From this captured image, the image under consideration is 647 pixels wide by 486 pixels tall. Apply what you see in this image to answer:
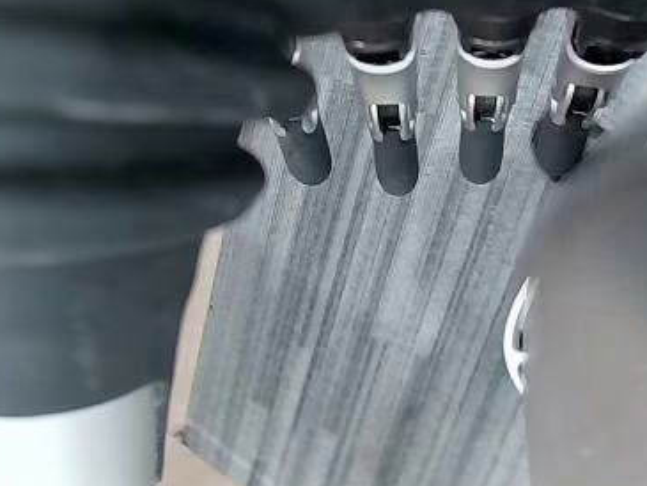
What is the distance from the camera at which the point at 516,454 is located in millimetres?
632

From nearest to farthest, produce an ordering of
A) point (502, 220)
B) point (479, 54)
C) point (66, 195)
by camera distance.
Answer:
point (66, 195)
point (479, 54)
point (502, 220)

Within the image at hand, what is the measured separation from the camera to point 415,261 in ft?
2.115

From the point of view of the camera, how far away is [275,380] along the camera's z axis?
28.67 inches

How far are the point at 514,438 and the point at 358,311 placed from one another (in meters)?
0.242

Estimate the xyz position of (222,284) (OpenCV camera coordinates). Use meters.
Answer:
(-0.129, 0.055, 0.734)

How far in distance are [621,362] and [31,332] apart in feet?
0.377

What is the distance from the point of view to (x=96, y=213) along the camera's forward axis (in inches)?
1.97

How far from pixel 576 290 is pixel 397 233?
1.665 feet

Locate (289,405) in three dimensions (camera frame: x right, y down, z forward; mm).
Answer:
(-45, 214, 726)

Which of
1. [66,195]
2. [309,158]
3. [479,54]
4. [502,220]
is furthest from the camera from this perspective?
[502,220]

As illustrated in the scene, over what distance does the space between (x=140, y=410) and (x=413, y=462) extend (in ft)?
2.226

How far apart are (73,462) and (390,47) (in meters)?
0.106

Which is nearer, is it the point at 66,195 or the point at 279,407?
the point at 66,195

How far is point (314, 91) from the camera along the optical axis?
72 millimetres

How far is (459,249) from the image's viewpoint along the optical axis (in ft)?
2.049

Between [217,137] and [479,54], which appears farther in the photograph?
[479,54]

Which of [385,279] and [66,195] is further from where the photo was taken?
[385,279]

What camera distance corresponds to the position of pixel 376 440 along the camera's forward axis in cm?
69.1

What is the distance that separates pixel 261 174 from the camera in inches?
2.57

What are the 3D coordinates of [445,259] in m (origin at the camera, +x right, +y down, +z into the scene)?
(0.140, 0.019, 0.632)

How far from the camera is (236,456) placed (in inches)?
30.04
